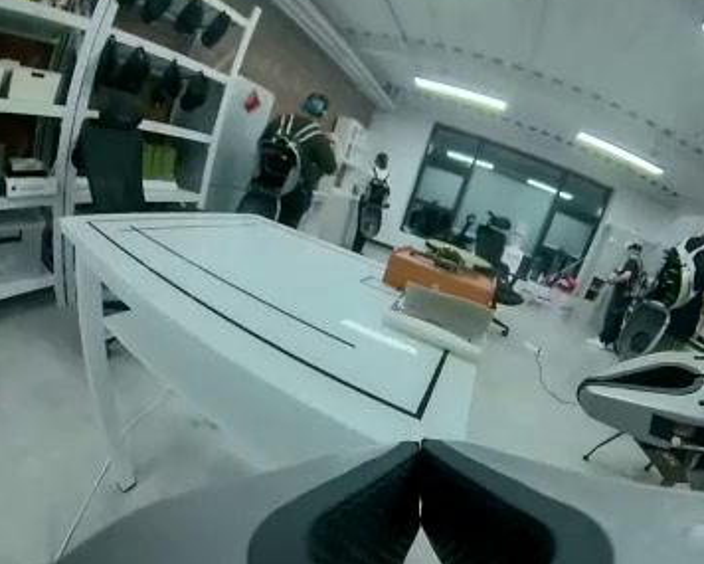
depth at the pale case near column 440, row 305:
49.4 cm
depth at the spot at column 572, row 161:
380.5 cm
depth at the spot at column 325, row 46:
319.6 cm
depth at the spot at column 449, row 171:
470.2 cm
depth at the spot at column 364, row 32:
322.3 cm
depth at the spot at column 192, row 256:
51.8 cm
